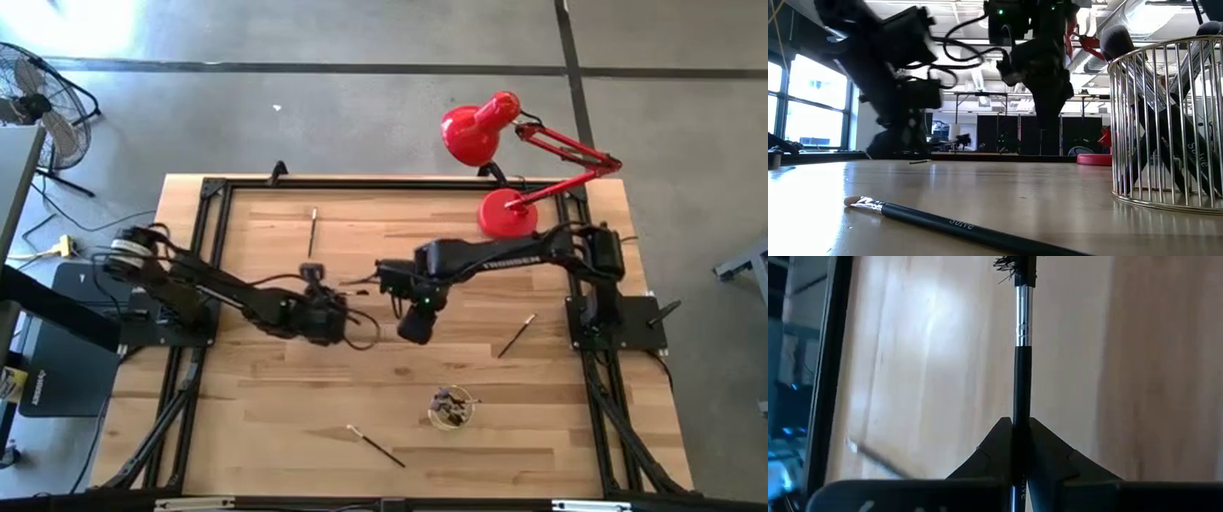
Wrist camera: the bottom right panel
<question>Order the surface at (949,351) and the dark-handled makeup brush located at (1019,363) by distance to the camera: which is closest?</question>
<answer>The dark-handled makeup brush located at (1019,363).</answer>
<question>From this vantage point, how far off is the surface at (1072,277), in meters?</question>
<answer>0.13 meters.</answer>
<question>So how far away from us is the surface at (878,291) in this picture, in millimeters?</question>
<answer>264 millimeters.</answer>
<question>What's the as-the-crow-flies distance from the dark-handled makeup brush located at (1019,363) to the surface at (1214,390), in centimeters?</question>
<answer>7 centimeters.</answer>
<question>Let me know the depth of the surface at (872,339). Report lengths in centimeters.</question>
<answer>26 centimeters.</answer>
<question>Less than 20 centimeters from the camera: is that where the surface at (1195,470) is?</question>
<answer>Yes.</answer>
